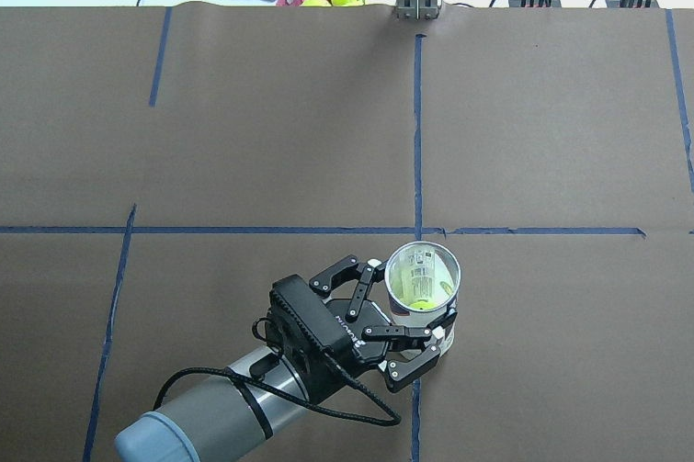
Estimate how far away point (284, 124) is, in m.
0.95
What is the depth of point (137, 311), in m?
0.85
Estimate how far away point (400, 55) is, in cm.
100.4
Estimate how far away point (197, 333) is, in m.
0.84
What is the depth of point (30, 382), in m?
0.82
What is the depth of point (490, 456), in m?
0.79
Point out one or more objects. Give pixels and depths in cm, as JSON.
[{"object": "clear plastic tennis ball can", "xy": [417, 274], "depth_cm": 71.7}]
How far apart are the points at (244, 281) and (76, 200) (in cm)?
27.5
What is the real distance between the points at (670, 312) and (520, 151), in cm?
31.4
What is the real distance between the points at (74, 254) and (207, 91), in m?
0.31
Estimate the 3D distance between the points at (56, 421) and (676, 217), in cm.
86.0
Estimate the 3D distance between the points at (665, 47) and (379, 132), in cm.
47.8
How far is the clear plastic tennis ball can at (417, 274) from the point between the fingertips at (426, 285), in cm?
4.2
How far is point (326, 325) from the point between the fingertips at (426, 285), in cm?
17.5
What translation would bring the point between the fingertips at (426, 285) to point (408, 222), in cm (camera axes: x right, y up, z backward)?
-2.8, 9.5, -22.4
